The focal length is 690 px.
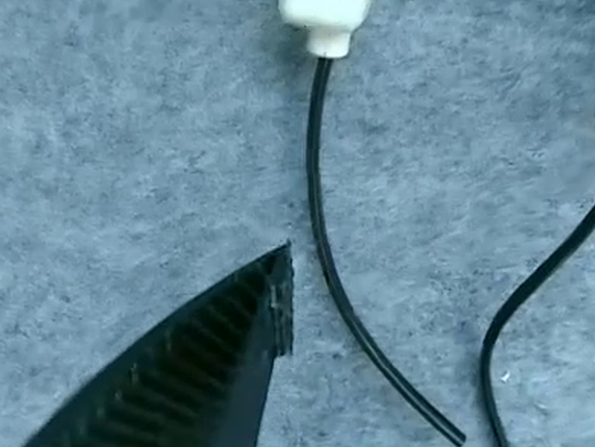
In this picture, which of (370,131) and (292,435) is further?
(292,435)

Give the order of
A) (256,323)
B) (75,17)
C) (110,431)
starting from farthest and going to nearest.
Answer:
(75,17) → (256,323) → (110,431)

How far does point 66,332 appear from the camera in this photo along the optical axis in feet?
0.720

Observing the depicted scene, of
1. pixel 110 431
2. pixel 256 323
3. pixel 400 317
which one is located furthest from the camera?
pixel 400 317

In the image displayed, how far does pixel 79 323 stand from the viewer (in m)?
0.218

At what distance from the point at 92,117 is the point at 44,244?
0.043m

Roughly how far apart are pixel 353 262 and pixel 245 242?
0.032m

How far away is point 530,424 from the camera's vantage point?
0.702ft

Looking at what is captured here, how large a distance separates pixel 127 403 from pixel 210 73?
10.9cm

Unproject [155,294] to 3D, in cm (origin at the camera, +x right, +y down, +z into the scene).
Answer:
(-4.2, 2.1, 21.1)

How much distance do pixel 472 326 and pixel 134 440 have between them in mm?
135

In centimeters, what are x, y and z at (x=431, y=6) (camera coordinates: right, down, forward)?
(3.4, -5.4, 16.8)

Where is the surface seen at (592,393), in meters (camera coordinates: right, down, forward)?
(0.088, 0.051, 0.207)

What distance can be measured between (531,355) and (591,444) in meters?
0.037

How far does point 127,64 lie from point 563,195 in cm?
12.3

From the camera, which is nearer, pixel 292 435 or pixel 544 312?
pixel 544 312

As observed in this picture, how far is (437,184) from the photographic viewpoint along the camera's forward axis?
0.186m

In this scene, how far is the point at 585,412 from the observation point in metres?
0.210

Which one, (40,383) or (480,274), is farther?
(40,383)

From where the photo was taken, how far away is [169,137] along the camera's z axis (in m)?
0.190

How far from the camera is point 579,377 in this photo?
0.205 m

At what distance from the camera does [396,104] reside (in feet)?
0.587

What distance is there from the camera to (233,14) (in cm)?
17.5
